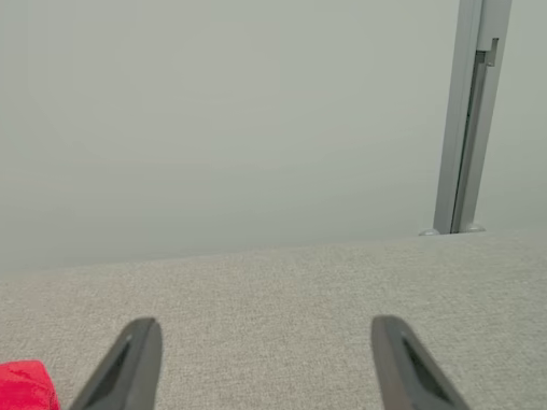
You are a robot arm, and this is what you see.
In the depth comparison of pixel column 219, row 271 and pixel column 214, row 351, the closer one is pixel column 214, row 351.
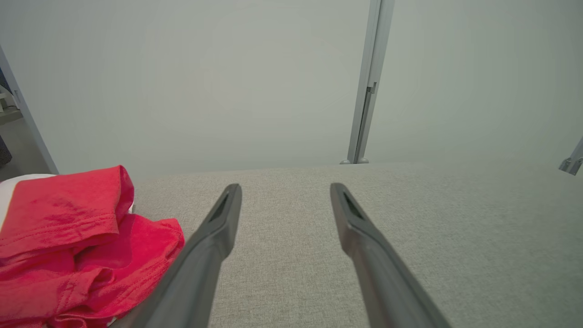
In the depth comparison of pixel column 323, row 147 and pixel column 482, row 296, the closer one is pixel column 482, row 296.
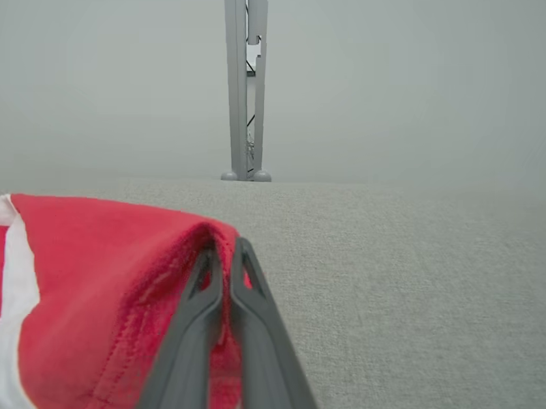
In the depth comparison of pixel column 102, row 65 and pixel column 389, row 213, the closer one is pixel column 389, row 213.
